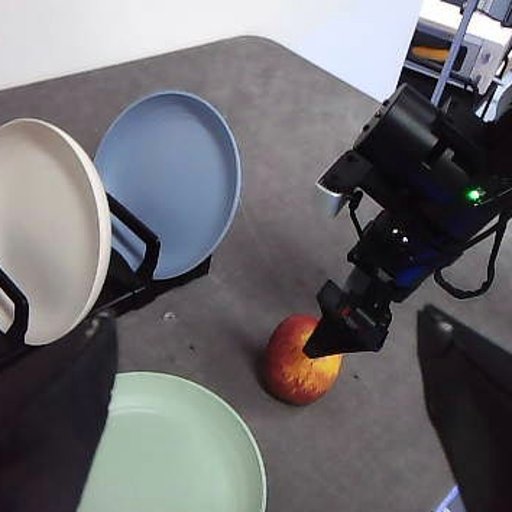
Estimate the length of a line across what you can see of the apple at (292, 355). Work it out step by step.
Physical span ≈ 7.3 cm
Endpoints: (275, 328), (320, 396)
Apparent span = √((320 - 275)² + (396 - 328)²) = 82 px
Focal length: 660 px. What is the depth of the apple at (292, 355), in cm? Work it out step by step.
Depth = focal length × physical span / apparent span = 660 × 7.3 / 82 = 58.8 cm
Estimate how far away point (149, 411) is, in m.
0.577
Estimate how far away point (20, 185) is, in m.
0.618
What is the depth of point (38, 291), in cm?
60.7
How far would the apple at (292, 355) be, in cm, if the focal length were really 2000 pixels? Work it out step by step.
Depth = focal length × physical span / apparent span = 2000 × 7.3 / 82 = 178.0 cm
